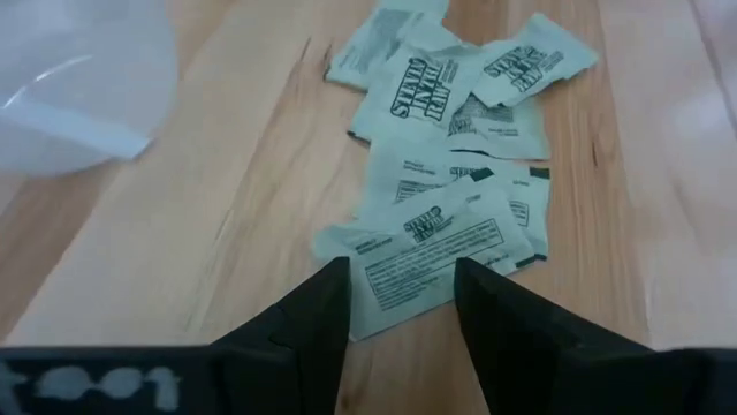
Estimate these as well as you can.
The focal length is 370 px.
Q: from the fingertips, is the pale green-and-white packet at (454, 224) under 0.011 m away
A: nope
Q: How far left or right, up or down, and forward or back must the fingertips move to reach the small crinkly green-and-white packet at (544, 57)? No need to be exact.
A: right: 0.06 m, up: 0.06 m, forward: 0.07 m
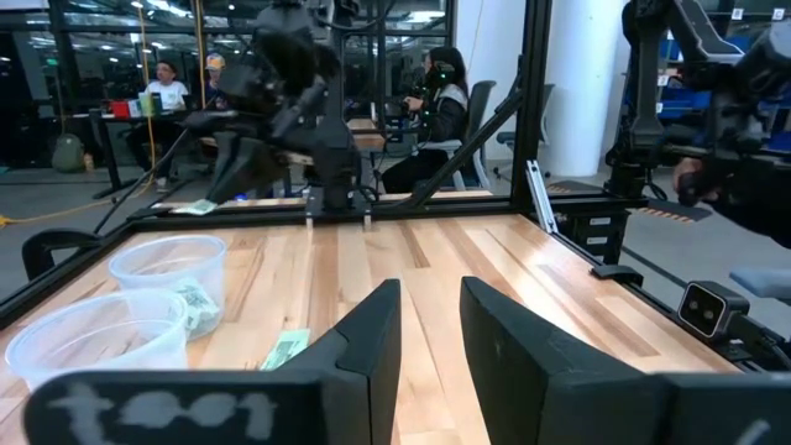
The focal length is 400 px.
Q: from the fingertips, is the small crinkly green-and-white packet at (202, 307) under 0.8 m away
A: yep
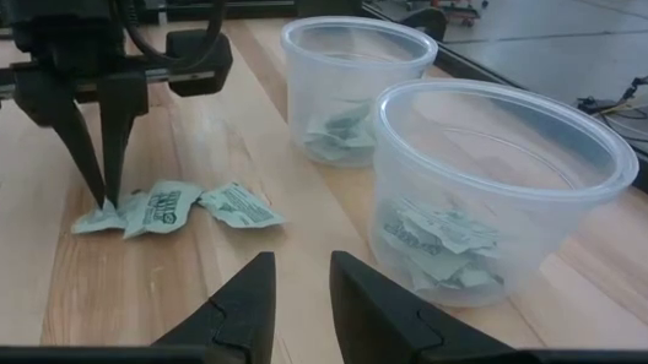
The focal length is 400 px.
Q: from the fingertips, is the small crinkly green-and-white packet at (232, 204) under 0.3 m away
A: yep
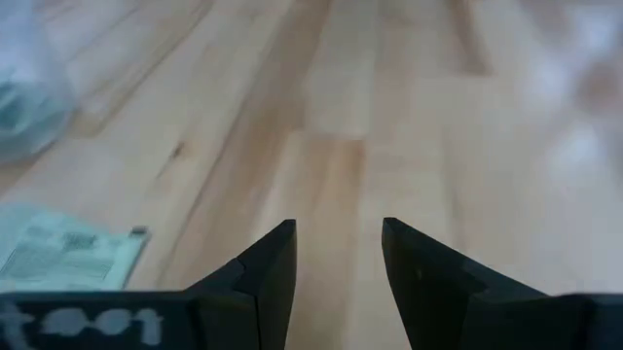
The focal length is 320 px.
Q: from the fingertips, is the small crinkly green-and-white packet at (61, 254) under 0.2 m away
A: yep
